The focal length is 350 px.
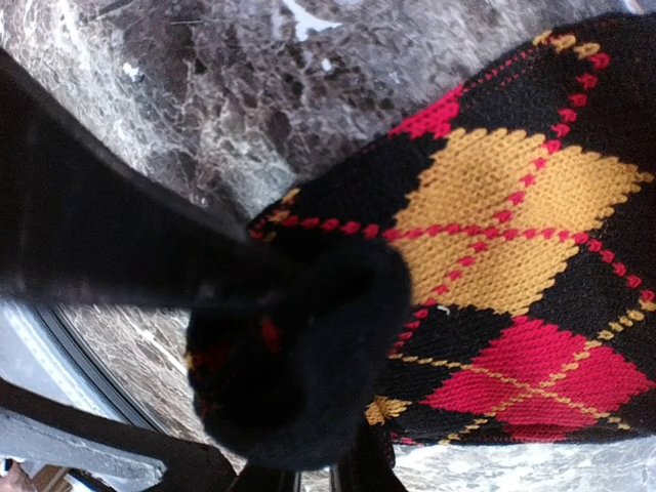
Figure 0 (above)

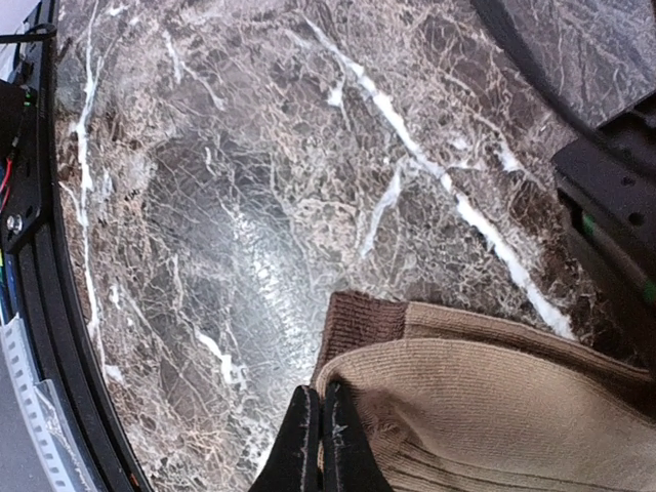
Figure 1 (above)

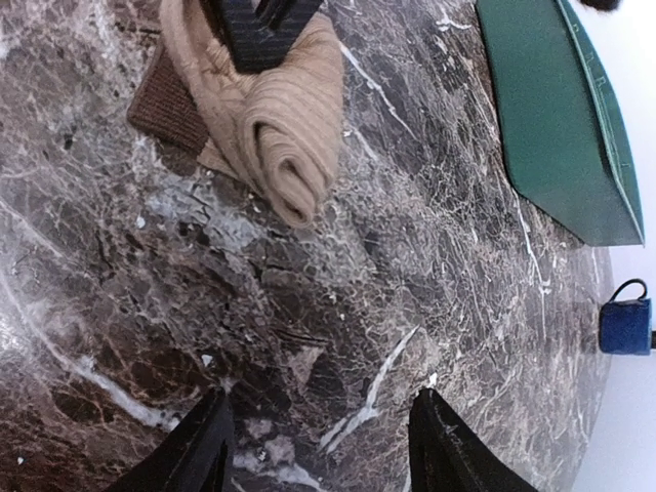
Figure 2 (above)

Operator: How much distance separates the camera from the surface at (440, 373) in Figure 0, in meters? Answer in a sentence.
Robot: Measured from the camera, the surface at (440, 373) in Figure 0 is 0.078 metres away.
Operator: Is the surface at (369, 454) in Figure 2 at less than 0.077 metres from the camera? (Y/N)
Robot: N.
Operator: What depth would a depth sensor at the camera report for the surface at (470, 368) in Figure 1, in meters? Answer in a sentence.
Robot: The distance between the lens and the surface at (470, 368) in Figure 1 is 0.100 metres.
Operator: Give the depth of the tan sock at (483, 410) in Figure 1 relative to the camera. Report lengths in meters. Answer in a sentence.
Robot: The camera is separated from the tan sock at (483, 410) in Figure 1 by 0.099 metres.
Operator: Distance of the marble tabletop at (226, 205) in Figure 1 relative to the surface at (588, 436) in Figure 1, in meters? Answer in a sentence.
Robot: The surface at (588, 436) in Figure 1 and the marble tabletop at (226, 205) in Figure 1 are 0.168 metres apart.
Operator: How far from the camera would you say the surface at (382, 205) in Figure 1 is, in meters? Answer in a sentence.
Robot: In camera coordinates, the surface at (382, 205) in Figure 1 has a depth of 0.125 metres.
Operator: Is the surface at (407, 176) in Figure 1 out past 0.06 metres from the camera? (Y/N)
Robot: Y.
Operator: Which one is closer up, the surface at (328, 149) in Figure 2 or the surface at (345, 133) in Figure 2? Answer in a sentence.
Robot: Of the surface at (345, 133) in Figure 2 and the surface at (328, 149) in Figure 2, the one nearer the lens is the surface at (328, 149) in Figure 2.
